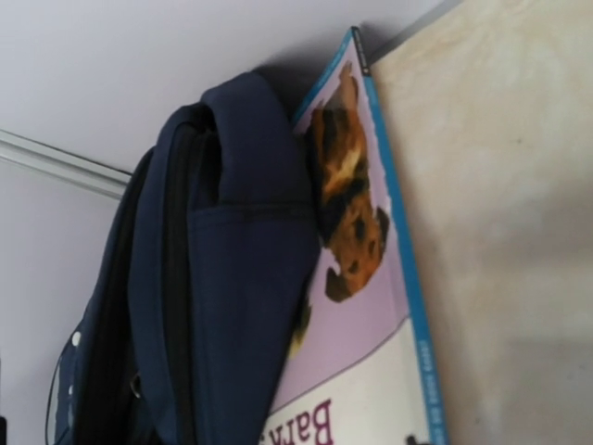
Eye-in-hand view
The point at (442, 116) is at a depth of 14.8 cm.
The point at (527, 204) lies at roughly 10.5 cm from the camera.
Out of the point at (472, 422) and the point at (237, 313), the one further from the camera is the point at (237, 313).
The point at (552, 47) has a depth from the camera of 11.1 cm.
Of the point at (157, 23) and the point at (187, 288), the one nearer the lens is the point at (187, 288).
